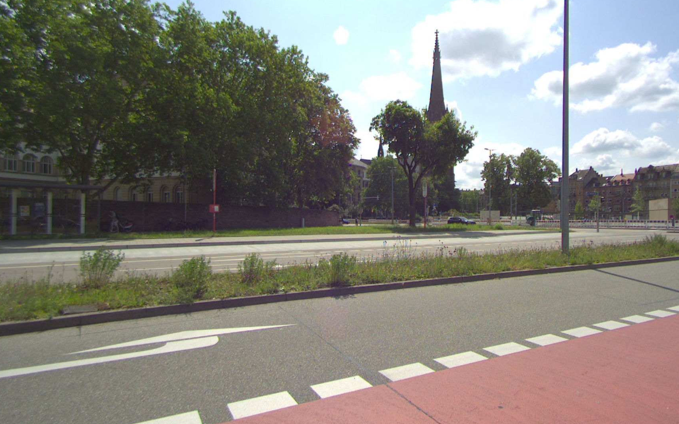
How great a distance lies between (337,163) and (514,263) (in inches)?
1439

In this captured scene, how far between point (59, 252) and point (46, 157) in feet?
185

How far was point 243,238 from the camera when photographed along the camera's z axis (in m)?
19.5

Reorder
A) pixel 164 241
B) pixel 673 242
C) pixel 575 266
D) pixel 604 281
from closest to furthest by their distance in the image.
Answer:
pixel 604 281
pixel 575 266
pixel 673 242
pixel 164 241

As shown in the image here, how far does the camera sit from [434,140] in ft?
108

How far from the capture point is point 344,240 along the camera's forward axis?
20.6m

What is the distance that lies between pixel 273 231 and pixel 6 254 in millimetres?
12122

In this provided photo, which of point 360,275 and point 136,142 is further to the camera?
point 136,142

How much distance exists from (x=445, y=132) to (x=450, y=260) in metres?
25.6

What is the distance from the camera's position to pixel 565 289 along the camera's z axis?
7.30 metres

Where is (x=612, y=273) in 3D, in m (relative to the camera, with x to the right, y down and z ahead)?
(6.49, 1.42, 9.17)

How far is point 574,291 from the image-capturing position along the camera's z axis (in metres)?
7.12

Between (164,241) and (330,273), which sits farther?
(164,241)

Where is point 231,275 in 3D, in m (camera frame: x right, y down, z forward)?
(-2.06, 1.16, 7.51)

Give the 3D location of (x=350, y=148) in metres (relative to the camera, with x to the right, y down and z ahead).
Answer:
(1.39, -7.57, 48.25)

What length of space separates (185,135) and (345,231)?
12608 millimetres

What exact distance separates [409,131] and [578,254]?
25256 millimetres

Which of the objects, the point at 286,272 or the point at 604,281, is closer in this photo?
the point at 286,272

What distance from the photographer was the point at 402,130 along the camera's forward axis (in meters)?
34.1

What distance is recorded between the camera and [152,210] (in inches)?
1244

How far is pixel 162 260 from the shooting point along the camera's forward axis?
11665 mm

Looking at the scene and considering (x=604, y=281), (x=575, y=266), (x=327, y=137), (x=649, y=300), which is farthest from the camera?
(x=327, y=137)

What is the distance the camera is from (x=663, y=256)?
12517mm
